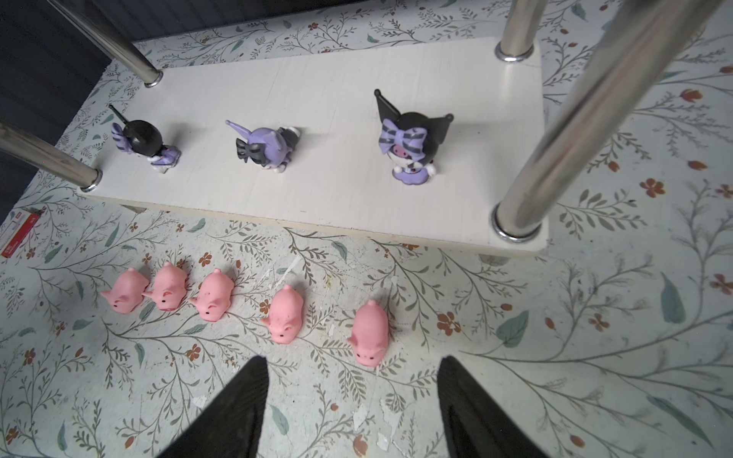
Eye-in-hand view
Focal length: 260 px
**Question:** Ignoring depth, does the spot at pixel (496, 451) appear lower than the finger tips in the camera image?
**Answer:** Yes.

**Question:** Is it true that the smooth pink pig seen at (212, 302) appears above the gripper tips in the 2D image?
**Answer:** Yes.

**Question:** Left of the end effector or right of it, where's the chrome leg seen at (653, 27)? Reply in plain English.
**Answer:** Looks like right.

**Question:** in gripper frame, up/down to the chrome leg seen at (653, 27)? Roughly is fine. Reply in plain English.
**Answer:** That's 10 cm up, gripper frame.

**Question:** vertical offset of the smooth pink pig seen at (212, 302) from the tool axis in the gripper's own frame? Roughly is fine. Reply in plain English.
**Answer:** It's 9 cm down in the gripper's frame.

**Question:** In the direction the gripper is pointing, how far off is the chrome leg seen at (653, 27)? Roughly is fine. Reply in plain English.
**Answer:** Roughly 2 cm ahead of the tips.

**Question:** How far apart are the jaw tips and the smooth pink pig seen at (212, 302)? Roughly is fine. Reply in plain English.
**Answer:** My estimate: 21 cm.

